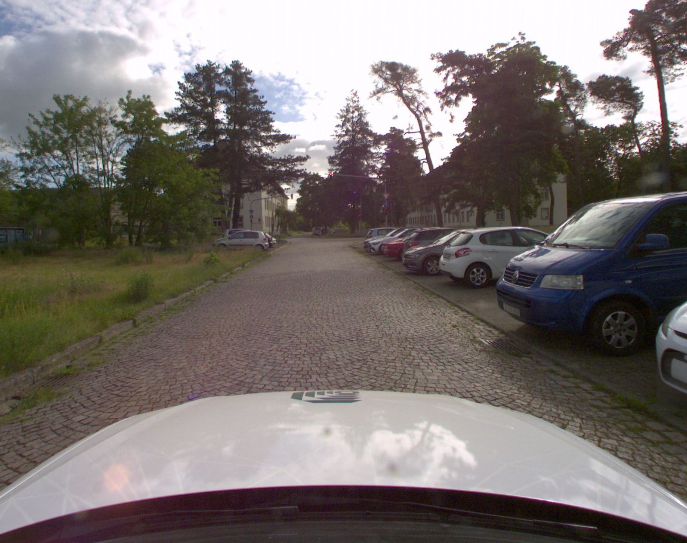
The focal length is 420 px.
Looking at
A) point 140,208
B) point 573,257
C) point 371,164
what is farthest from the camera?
point 371,164

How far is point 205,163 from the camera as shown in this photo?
41.6 meters

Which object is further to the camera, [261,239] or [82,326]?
[261,239]

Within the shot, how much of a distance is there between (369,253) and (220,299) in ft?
54.9

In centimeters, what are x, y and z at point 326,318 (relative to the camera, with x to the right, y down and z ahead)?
(-31, 77, 719)

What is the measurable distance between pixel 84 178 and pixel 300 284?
60.4 ft

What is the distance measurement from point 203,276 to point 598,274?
10.4 metres

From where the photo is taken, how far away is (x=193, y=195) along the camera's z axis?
25356mm

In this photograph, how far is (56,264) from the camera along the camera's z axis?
18.5 meters

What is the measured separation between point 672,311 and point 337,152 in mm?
72427

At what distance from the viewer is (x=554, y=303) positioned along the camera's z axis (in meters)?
5.30

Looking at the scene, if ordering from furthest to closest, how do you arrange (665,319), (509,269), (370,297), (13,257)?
(13,257), (370,297), (509,269), (665,319)

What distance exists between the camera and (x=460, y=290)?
10398 millimetres

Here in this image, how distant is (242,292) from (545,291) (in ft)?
22.9

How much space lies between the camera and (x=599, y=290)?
522 cm

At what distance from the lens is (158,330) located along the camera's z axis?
6789 mm

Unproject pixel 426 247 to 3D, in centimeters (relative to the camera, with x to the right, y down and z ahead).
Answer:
(264, -79, 1360)

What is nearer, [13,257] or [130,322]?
[130,322]

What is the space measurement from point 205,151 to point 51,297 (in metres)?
40.2

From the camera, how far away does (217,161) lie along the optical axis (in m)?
42.3

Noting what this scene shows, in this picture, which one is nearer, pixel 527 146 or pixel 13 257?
pixel 13 257

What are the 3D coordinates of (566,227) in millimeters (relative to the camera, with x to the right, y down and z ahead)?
(3467, -692, 6699)

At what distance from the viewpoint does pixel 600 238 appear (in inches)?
219
